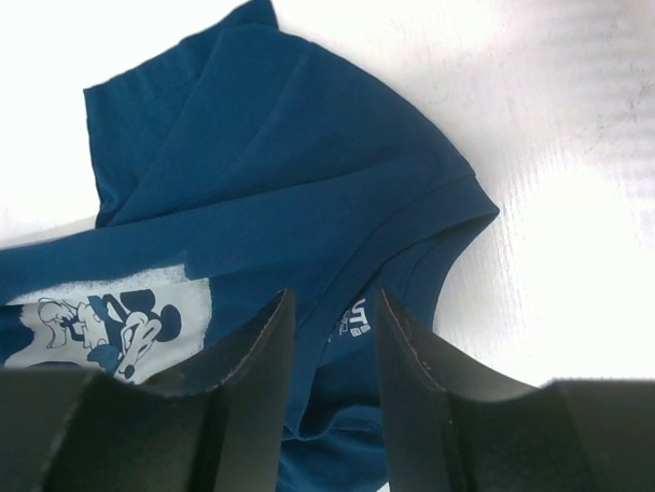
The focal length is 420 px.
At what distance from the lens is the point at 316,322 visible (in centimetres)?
25.6

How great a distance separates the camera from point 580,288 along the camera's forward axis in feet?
0.710

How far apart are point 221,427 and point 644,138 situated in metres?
0.231

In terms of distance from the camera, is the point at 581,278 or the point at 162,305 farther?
the point at 162,305

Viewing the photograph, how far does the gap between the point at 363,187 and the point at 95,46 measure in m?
0.235

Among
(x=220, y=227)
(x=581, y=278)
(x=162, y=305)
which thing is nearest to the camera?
(x=581, y=278)

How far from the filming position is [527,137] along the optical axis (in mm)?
217

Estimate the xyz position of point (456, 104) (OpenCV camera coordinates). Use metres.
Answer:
(0.070, -0.077, 0.228)

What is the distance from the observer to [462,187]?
22.1 centimetres

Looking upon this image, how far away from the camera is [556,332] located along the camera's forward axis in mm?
223

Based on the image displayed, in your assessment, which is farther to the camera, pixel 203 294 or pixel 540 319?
pixel 203 294

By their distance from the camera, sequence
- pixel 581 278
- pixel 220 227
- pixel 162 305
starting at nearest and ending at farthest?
1. pixel 581 278
2. pixel 220 227
3. pixel 162 305

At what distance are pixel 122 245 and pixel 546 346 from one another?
0.908ft

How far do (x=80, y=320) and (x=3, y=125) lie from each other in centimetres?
17.7

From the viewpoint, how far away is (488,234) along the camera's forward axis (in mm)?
229

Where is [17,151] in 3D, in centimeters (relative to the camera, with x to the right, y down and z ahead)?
(-26.0, -7.9, 35.6)

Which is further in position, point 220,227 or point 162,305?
point 162,305

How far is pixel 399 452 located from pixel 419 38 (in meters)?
0.214

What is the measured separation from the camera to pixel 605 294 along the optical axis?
0.697 ft

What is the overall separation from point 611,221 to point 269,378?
0.195m

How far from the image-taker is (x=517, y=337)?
0.231 metres

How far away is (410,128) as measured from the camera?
23.2 cm

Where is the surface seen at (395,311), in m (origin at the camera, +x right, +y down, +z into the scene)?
(0.020, 0.019, 0.119)
